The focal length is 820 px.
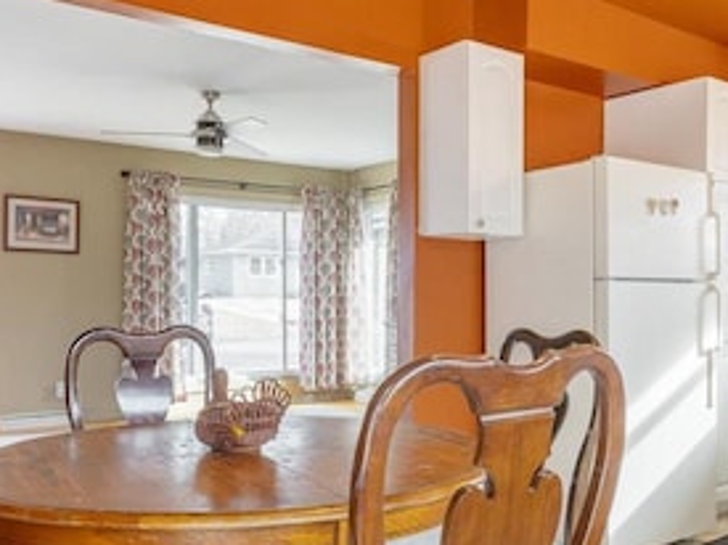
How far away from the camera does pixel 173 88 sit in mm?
5500

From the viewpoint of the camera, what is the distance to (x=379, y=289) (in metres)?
8.34

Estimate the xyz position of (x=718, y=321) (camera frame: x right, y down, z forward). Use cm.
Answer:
(153, 21, 338)

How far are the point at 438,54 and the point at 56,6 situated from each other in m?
1.85

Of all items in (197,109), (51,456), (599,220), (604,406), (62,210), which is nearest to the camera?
(604,406)

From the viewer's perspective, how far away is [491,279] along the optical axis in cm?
358

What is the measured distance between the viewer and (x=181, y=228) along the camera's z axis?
25.2 feet

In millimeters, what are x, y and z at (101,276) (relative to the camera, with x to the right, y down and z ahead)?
(-2174, 56, 7284)

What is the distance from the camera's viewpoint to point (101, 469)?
1544 mm

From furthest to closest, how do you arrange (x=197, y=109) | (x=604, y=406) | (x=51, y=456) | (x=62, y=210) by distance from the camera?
(x=62, y=210), (x=197, y=109), (x=51, y=456), (x=604, y=406)

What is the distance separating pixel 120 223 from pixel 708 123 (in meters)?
5.19

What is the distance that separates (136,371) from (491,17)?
2188 mm

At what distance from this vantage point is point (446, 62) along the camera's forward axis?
10.9ft

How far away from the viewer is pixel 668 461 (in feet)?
10.4

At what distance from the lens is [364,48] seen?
11.2 feet

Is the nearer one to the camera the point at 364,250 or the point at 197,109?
the point at 197,109

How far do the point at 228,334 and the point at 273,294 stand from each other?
60 centimetres

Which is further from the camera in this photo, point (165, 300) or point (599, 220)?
point (165, 300)

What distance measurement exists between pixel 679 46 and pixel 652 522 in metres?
2.39

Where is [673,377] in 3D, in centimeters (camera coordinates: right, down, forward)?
(127, 43, 321)

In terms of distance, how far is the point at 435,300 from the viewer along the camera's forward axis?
349cm

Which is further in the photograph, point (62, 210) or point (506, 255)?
point (62, 210)

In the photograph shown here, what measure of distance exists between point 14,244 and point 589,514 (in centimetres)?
662
